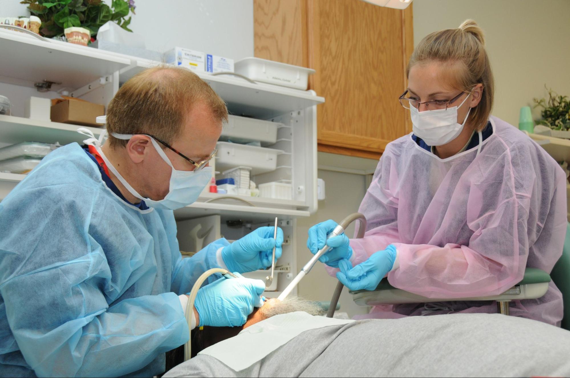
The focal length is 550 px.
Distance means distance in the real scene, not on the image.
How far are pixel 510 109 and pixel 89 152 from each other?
3299 millimetres

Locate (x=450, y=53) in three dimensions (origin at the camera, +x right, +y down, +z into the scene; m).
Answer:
(0.46, -0.38, 1.53)

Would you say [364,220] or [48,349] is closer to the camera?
[48,349]

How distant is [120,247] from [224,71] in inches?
47.9

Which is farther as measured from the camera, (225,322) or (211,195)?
(211,195)

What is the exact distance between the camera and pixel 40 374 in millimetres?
1054

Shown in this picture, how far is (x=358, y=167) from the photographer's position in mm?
3182

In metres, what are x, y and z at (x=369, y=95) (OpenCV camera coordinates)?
(0.43, -0.47, 2.78)

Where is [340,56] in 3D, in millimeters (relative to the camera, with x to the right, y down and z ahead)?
(267, -644, 2680)

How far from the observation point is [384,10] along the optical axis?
9.36ft

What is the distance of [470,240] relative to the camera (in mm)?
1523

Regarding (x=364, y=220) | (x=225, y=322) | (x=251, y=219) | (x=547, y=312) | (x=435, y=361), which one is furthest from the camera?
(x=251, y=219)

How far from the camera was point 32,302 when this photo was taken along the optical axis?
1015 mm

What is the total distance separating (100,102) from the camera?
2055 mm

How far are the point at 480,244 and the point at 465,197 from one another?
0.15 meters

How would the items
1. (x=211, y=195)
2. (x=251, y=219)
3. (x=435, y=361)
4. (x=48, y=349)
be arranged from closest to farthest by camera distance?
1. (x=435, y=361)
2. (x=48, y=349)
3. (x=211, y=195)
4. (x=251, y=219)

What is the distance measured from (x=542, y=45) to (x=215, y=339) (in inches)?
151

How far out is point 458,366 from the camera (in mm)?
776

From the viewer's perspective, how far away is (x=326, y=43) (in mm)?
2635

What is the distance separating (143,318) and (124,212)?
256 millimetres

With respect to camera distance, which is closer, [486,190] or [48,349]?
[48,349]

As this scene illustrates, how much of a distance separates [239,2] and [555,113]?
7.47 ft

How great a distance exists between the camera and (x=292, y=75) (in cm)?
246
